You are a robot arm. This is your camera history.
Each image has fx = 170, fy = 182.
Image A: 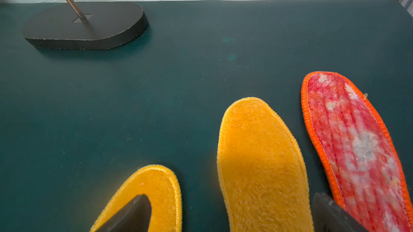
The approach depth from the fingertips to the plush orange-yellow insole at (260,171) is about fifty-eight millimetres.
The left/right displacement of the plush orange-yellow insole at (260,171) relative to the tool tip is twenty-eight millimetres to the right.
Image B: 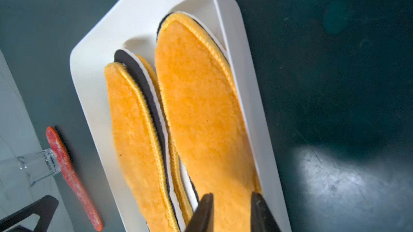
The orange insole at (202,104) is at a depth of one hundred four millimetres.
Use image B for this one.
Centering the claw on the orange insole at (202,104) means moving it nineteen millimetres to the left and forty-three millimetres up.
